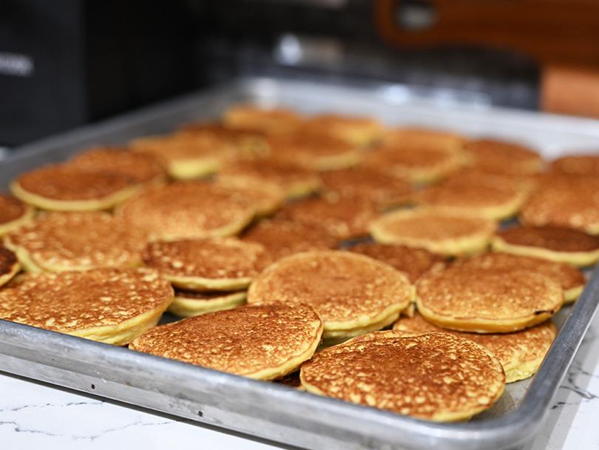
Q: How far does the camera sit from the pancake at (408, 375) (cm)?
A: Roughly 54 centimeters
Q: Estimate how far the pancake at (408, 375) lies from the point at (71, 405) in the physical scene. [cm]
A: Roughly 15 centimeters
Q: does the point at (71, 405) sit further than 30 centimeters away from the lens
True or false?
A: True
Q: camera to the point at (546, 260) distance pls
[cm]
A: Roughly 67 centimeters
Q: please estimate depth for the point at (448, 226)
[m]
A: Roughly 0.73 meters
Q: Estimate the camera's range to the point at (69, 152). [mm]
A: Roughly 807 millimeters
